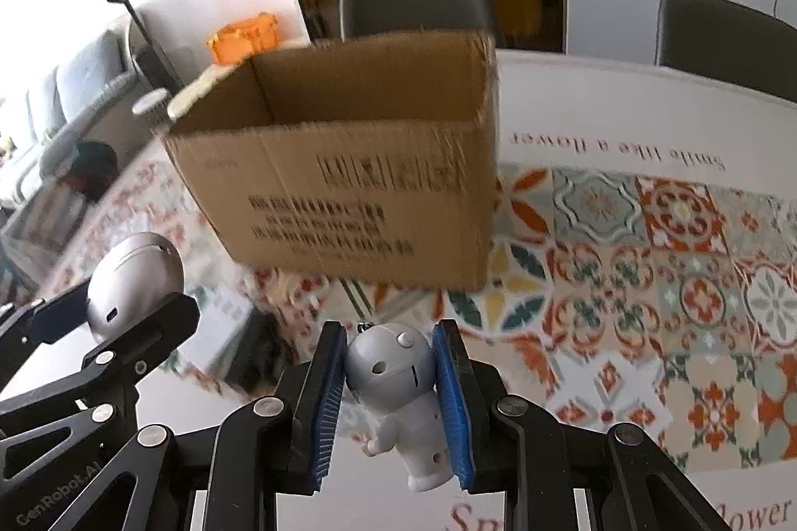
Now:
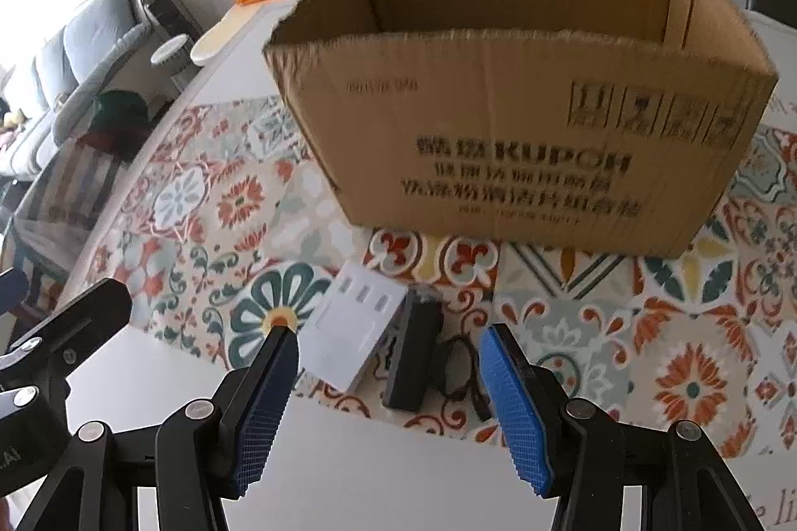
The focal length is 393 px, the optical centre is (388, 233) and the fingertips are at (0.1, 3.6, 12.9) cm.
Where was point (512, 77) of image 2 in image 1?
[282, 157]
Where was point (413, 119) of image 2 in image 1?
[242, 185]
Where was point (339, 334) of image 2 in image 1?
[208, 334]
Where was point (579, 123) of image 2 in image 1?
[333, 183]
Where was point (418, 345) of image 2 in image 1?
[249, 343]
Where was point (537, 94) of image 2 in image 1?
[300, 167]
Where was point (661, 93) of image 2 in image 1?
[376, 157]
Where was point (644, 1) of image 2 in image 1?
[465, 75]
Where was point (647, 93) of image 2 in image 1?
[367, 158]
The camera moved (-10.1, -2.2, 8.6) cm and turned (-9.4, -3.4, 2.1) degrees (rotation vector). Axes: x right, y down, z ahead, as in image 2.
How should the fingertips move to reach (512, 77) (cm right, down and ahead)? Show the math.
Match in image 1: (282, 157)
Lens distortion: too large to triangulate
Depth ≈ 13.7 cm
Right of the camera ≈ 4.7 cm
Down from the camera ≈ -6.0 cm
From the fingertips = (right, down, depth) - fingertips = (4.7, -6.0, 13.7) - (0.1, 3.6, 12.9) = (4.6, -9.6, 0.8) cm
Between the fingers? no
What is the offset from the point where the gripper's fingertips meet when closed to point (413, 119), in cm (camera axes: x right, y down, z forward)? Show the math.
Match in image 1: (242, 185)
Lens distortion: too large to triangulate
Depth ≈ 17.3 cm
Right of the camera ≈ 1.1 cm
Down from the camera ≈ -5.2 cm
From the fingertips = (right, down, depth) - fingertips = (1.1, -5.2, 17.3) - (0.1, 3.6, 12.9) = (1.0, -8.8, 4.4) cm
Between the fingers? no
